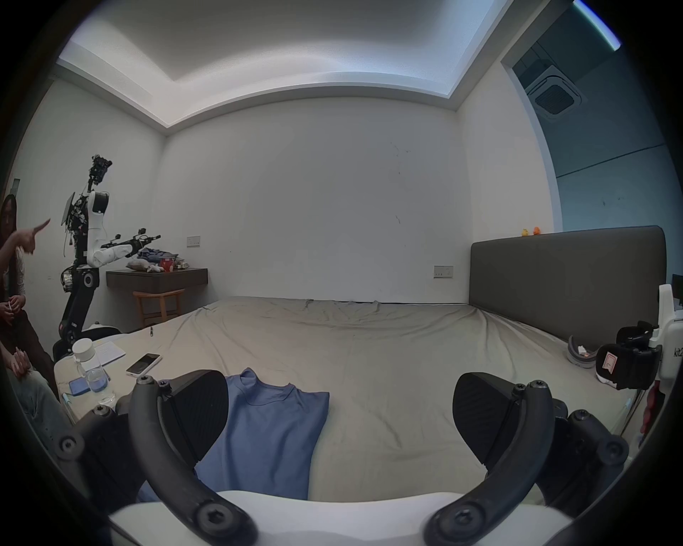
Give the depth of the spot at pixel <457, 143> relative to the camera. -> 138.9 centimetres.
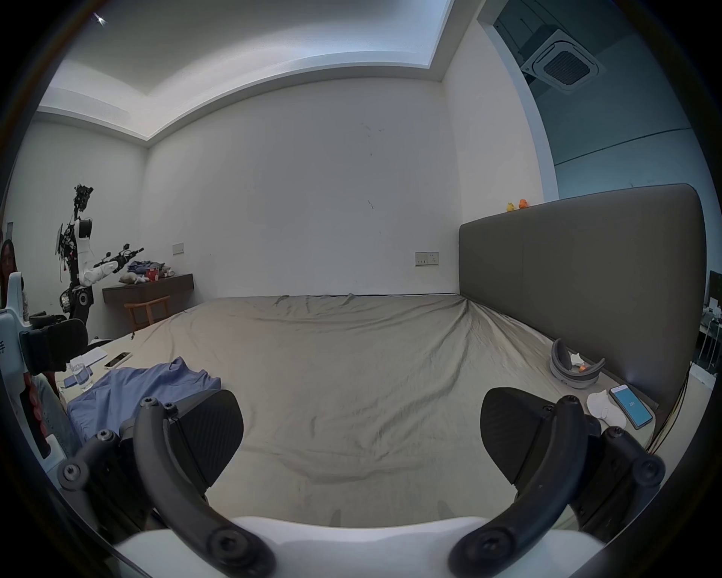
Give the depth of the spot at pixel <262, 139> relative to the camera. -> 133.9 centimetres.
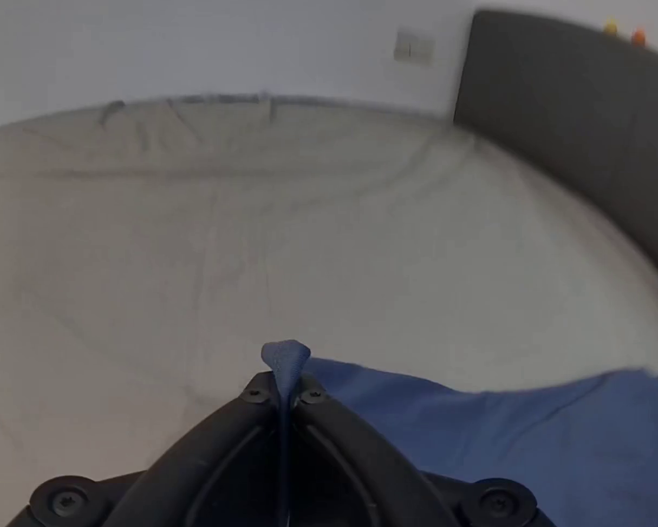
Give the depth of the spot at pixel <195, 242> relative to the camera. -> 32.5 centimetres.
